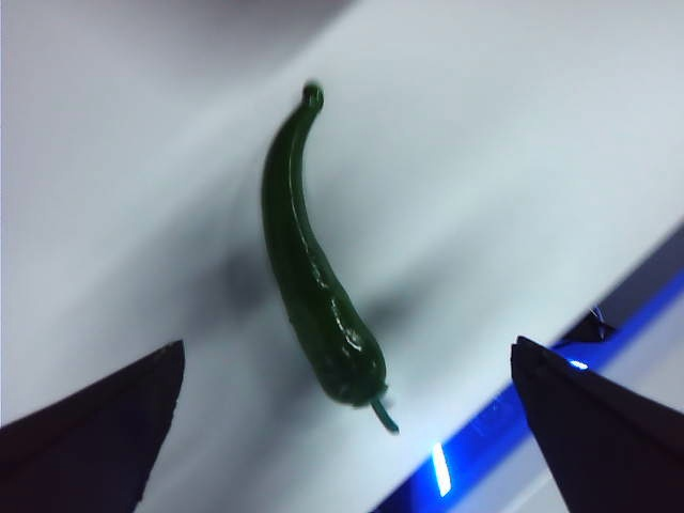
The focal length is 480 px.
Point (88, 307) lies at roughly 0.247 meters from the camera.
The image puts point (108, 77) at a depth of 0.256 meters.
The actual distance between point (255, 273) and point (90, 433) is close to 0.163 meters.
The estimated depth of point (477, 260) from the camera is 0.246 meters.
Looking at point (255, 273) and point (90, 433), the one further back is point (255, 273).
Point (288, 250) has a depth from the camera of 0.221 meters.
